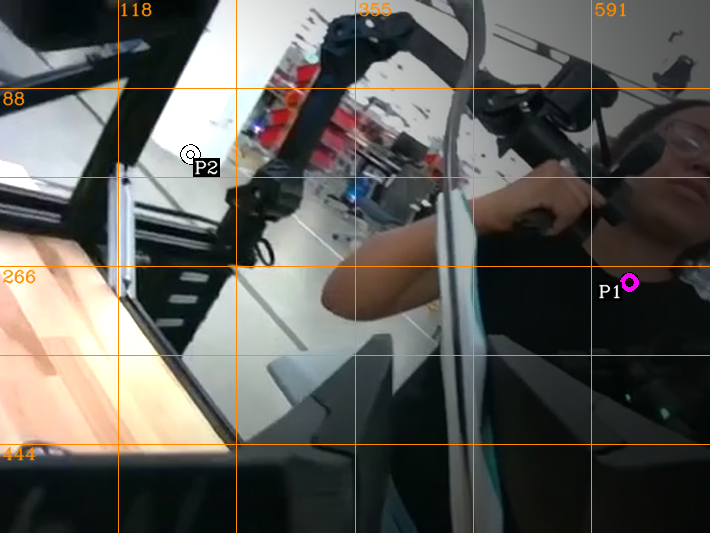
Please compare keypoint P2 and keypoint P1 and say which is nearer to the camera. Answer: Keypoint P1.
